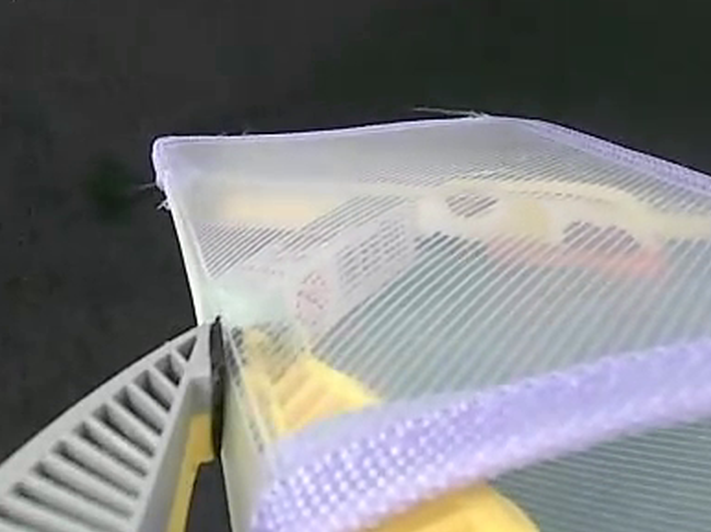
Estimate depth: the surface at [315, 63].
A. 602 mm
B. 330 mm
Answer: B. 330 mm
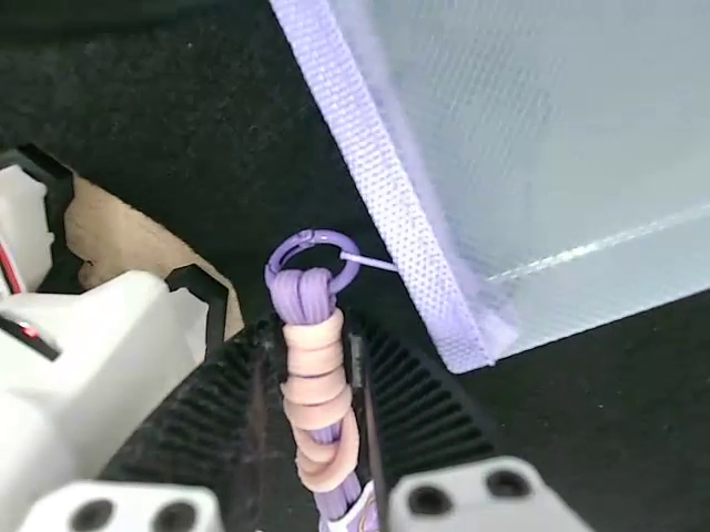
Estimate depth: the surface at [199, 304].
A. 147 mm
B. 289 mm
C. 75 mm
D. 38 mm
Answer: A. 147 mm
